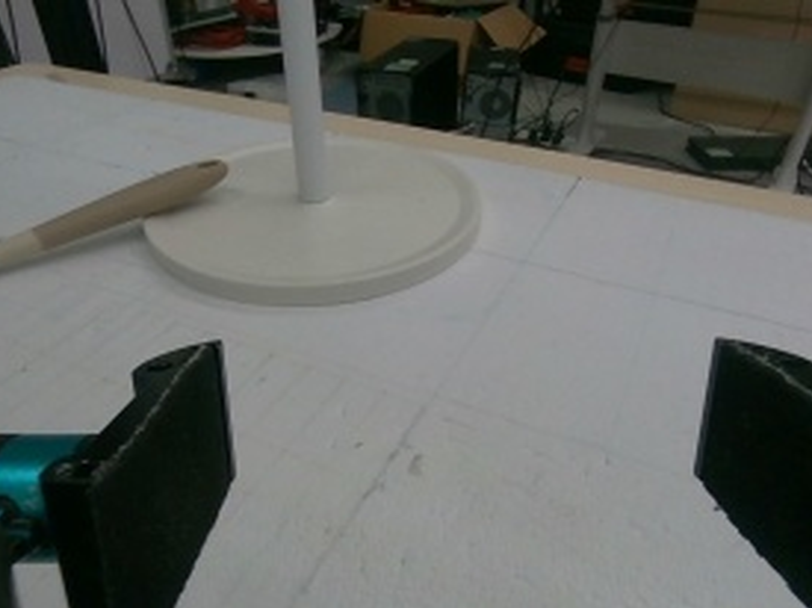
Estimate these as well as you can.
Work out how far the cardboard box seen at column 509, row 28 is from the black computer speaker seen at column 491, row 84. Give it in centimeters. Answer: The distance is about 102.9 centimetres.
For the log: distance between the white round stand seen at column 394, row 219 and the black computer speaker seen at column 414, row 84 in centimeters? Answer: I'd say 146.9 centimetres.
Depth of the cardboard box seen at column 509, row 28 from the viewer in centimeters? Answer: It's roughly 257.0 centimetres from the lens.
